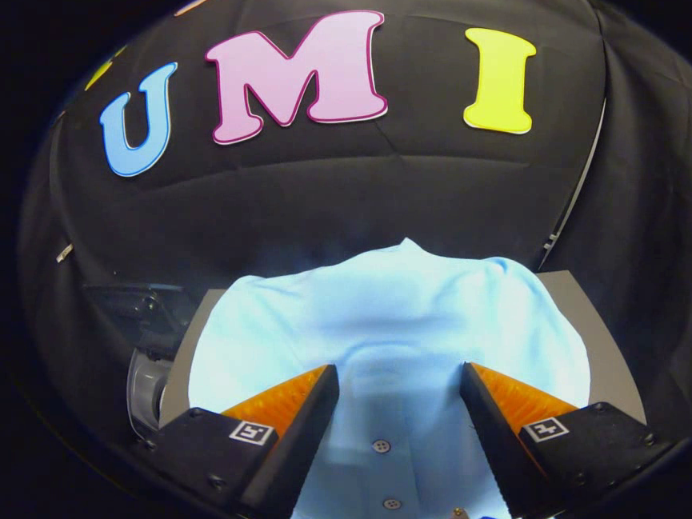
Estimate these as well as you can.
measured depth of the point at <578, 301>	6 inches
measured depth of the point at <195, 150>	18 inches
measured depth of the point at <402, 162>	18 inches
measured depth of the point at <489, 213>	21 inches
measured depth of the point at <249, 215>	22 inches
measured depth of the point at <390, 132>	17 inches
